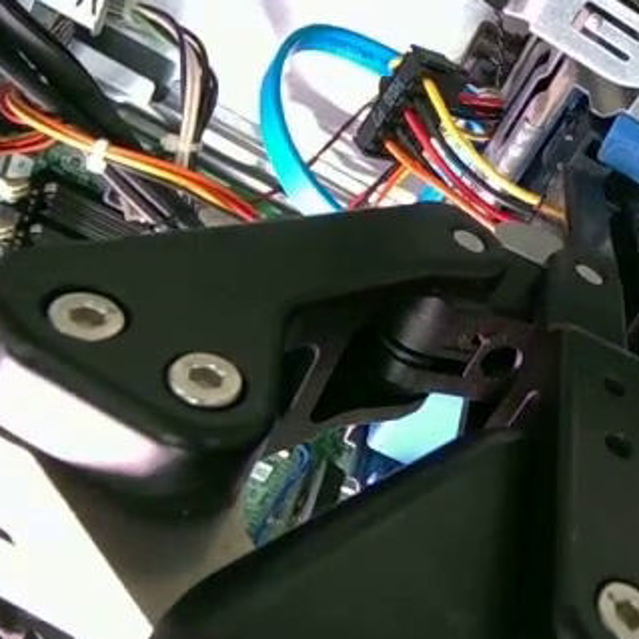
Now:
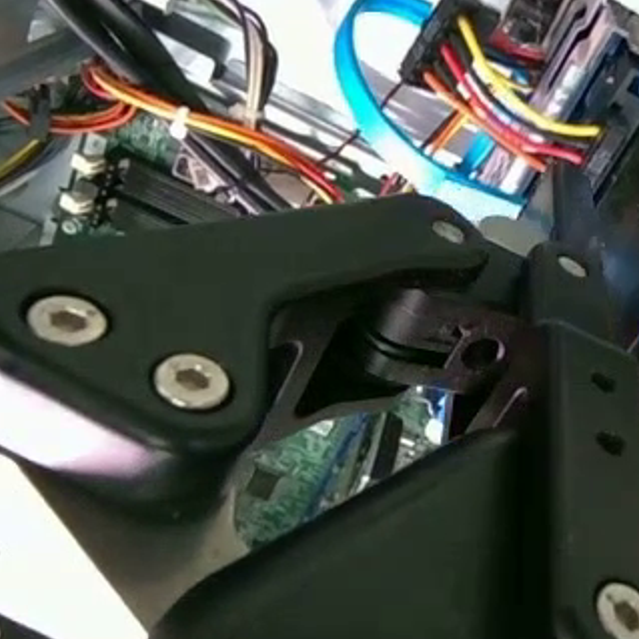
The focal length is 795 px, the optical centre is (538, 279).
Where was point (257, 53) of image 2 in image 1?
[195, 80]
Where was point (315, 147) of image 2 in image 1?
[262, 178]
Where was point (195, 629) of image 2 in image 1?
on the gripper
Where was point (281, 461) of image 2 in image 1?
hidden
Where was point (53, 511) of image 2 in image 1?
on the gripper
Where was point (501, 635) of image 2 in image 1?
on the gripper
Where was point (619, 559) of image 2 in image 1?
on the gripper
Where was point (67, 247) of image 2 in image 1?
on the gripper
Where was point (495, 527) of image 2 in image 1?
on the gripper
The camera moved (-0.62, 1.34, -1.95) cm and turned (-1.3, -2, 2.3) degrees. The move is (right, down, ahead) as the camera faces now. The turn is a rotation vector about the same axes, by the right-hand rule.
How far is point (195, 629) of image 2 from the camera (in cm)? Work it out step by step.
Match in image 1: it moves with the camera, so can't triangulate
Depth by eye ≈ 5.5 cm
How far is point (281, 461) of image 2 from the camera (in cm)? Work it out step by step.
Match in image 1: hidden, so can't triangulate
Depth by eye ≈ 41.9 cm
